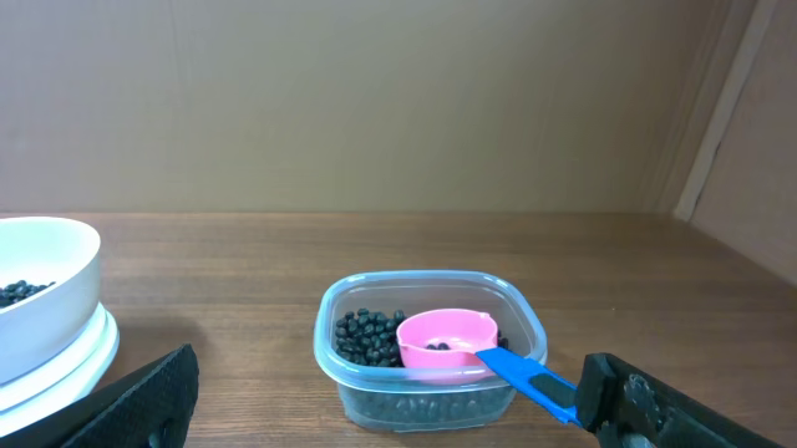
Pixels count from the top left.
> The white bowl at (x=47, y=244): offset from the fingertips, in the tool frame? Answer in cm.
30.3cm to the left, 9.0cm down, 23.5cm forward
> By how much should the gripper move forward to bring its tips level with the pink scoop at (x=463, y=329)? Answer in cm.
19.0cm
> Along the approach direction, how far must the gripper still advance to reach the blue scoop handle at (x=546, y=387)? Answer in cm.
8.7cm
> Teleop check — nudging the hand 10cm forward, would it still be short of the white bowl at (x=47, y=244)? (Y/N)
Y
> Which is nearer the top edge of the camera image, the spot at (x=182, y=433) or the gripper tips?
the gripper tips
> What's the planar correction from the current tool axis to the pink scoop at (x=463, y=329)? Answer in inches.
2.2in to the right, 5.6in down
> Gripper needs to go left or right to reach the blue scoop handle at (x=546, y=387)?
right
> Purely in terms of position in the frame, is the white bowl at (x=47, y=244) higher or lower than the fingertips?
higher
